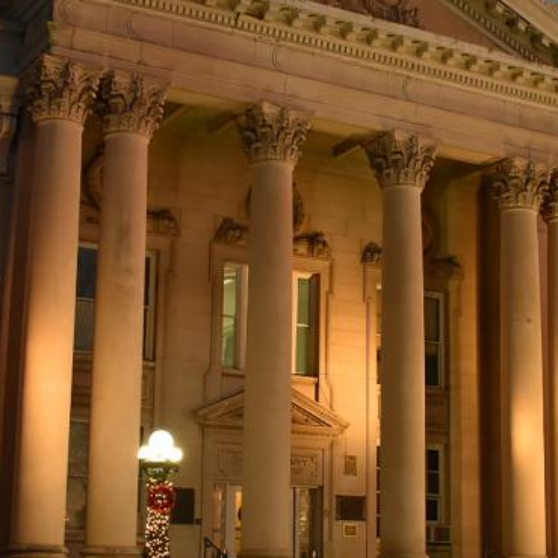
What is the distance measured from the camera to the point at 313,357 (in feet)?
119

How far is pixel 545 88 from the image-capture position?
36002 mm

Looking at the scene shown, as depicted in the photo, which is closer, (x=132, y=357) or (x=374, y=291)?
(x=132, y=357)

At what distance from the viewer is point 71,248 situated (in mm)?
29125

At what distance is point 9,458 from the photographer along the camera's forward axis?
1143 inches

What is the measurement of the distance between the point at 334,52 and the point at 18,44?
743 centimetres

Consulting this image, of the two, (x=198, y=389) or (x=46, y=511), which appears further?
(x=198, y=389)

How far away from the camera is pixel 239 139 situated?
3577cm

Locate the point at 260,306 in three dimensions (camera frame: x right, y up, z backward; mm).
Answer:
(-404, -614, -30604)

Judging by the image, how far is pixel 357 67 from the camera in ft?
109

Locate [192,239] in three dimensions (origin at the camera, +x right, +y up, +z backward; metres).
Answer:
(-2.20, 1.00, -35.05)

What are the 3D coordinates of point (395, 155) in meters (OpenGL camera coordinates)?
(2.87, 3.05, -33.46)

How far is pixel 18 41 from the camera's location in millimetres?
31819

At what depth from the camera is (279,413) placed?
98.8ft

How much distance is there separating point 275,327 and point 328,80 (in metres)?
6.41

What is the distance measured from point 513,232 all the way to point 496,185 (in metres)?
1.33

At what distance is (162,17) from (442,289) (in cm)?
1195

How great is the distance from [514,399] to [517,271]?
11.3 ft

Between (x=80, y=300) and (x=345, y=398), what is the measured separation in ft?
25.0

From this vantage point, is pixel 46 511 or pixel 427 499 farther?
pixel 427 499

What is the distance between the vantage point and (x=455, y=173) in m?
38.3
